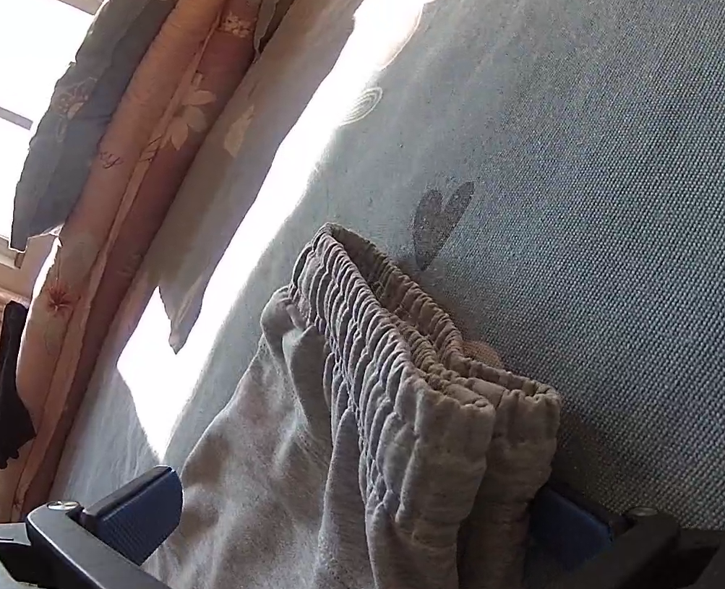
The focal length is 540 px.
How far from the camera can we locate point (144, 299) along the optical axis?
830 mm

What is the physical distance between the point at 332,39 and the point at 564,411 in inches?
19.24

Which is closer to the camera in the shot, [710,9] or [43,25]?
[710,9]

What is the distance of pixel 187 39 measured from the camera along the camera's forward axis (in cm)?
93.4

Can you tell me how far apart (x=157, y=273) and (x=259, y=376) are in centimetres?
59.7

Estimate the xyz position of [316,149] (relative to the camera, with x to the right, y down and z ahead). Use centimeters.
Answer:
(-3.5, -11.2, 40.6)

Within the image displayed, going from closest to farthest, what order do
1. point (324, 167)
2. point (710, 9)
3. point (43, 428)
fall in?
1. point (710, 9)
2. point (324, 167)
3. point (43, 428)

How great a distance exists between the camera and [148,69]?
36.95 inches

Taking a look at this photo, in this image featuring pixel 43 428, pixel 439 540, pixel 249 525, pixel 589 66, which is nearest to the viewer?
pixel 439 540

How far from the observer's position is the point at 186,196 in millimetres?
857

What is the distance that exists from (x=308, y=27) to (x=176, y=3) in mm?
460

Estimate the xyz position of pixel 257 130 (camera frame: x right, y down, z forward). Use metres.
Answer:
(-0.123, -0.197, 0.612)

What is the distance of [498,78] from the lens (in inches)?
9.22

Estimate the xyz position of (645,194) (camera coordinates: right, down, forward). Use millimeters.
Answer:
(85, -32, 144)

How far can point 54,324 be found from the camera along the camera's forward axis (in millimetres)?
1067

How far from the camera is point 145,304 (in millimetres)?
798

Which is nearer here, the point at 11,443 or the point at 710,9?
the point at 710,9

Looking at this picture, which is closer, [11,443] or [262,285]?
[262,285]

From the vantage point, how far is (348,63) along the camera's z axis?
0.43 meters

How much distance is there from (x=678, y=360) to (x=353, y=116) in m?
0.30

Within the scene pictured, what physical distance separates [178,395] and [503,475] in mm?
409

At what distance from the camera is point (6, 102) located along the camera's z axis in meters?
2.22

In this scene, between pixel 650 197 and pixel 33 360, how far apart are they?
1285 mm
